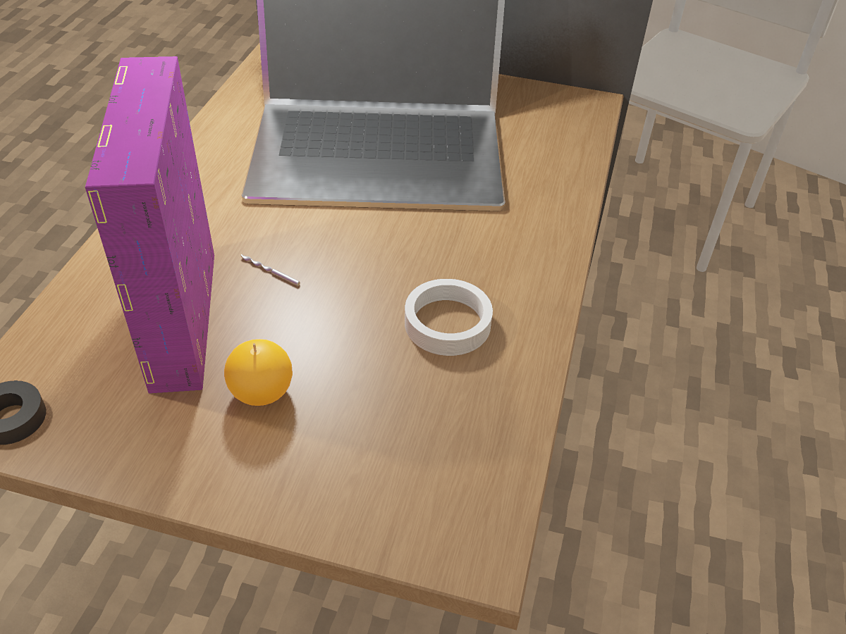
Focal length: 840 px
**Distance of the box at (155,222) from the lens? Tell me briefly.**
The box at (155,222) appears at a camera distance of 27.6 inches.

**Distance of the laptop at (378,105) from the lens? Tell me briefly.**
The laptop at (378,105) appears at a camera distance of 48.2 inches.

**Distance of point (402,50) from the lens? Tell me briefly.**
Point (402,50) appears at a camera distance of 46.5 inches.

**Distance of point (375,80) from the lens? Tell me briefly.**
Point (375,80) appears at a camera distance of 47.4 inches.

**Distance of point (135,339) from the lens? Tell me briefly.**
Point (135,339) appears at a camera distance of 31.3 inches.

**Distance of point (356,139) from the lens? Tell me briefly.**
Point (356,139) appears at a camera distance of 45.9 inches.

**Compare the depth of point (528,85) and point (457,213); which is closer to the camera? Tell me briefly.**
Between point (528,85) and point (457,213), the one that comes first in depth is point (457,213).

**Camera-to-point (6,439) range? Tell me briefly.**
The distance from the camera to point (6,439) is 31.4 inches.

